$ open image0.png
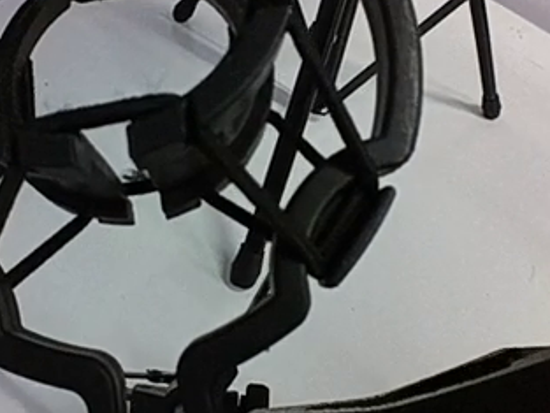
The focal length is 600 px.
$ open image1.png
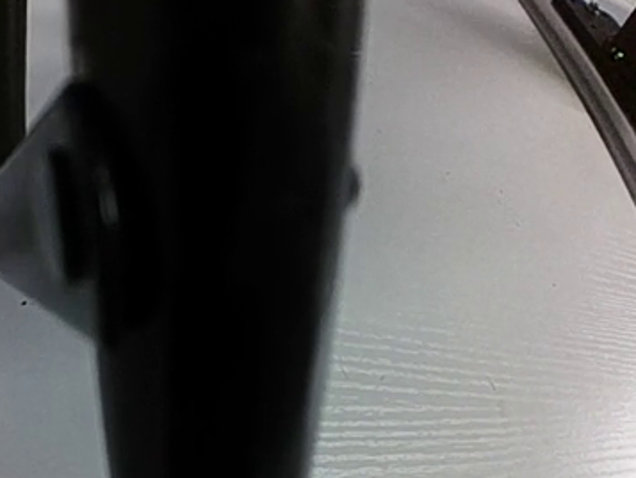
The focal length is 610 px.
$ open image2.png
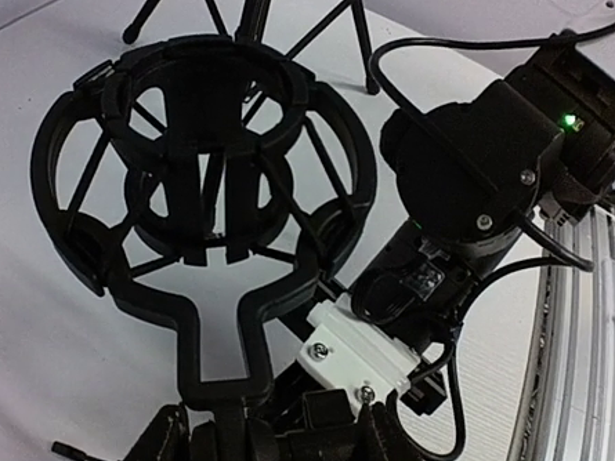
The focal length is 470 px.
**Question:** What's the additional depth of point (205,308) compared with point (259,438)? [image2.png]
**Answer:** 10.2 inches.

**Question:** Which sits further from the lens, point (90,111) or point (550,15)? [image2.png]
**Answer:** Point (550,15).

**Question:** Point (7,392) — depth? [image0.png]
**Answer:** 12.1 inches.

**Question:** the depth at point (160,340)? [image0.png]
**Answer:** 13.7 inches.

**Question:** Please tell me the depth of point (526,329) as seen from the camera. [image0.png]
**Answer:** 15.5 inches.

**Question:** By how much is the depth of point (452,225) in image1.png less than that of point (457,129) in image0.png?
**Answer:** 10.4 inches.

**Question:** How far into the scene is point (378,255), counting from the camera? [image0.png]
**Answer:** 16.3 inches.

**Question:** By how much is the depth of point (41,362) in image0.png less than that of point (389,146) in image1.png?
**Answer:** 6.7 inches.

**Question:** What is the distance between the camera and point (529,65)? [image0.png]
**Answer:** 24.4 inches.

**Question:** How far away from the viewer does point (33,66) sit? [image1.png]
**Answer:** 9.1 inches.

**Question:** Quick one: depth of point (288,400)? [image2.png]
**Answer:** 6.7 inches.

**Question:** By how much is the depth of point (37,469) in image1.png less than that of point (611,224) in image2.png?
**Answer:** 15.1 inches.

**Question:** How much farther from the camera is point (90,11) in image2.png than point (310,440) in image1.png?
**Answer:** 14.7 inches.

